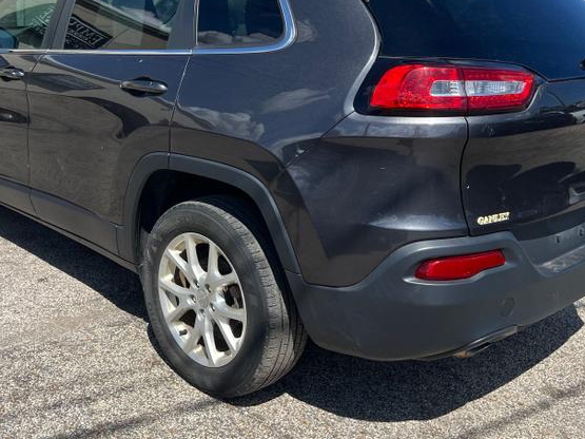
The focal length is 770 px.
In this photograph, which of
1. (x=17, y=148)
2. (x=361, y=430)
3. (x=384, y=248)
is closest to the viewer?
(x=384, y=248)

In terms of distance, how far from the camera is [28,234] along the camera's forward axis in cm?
489

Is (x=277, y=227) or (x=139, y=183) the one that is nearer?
(x=277, y=227)

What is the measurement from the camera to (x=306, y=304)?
8.91 feet

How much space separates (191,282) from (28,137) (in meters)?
1.39

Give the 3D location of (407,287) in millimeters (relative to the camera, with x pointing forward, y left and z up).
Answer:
(2525, -361, -214)

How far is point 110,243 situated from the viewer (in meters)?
3.49

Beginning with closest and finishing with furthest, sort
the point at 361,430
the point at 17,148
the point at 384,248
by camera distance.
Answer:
1. the point at 384,248
2. the point at 361,430
3. the point at 17,148

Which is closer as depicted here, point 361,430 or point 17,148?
point 361,430

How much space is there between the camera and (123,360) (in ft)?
11.1

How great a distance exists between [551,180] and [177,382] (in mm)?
1661

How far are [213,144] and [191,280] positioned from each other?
0.59 metres

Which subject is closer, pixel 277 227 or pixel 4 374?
pixel 277 227

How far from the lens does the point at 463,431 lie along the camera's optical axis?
303 cm

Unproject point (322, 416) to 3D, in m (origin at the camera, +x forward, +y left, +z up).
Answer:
(3.08, -0.11, -0.76)

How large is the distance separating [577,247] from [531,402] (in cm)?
68

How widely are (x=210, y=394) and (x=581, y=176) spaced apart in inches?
64.4

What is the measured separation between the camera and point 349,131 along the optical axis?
2.50 metres

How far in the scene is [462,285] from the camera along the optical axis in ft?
8.39

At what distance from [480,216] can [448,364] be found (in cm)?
117

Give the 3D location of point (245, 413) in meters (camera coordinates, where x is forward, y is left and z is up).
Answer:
(3.07, 0.19, -0.75)

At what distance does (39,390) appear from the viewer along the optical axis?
309cm

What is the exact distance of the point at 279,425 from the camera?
300 centimetres
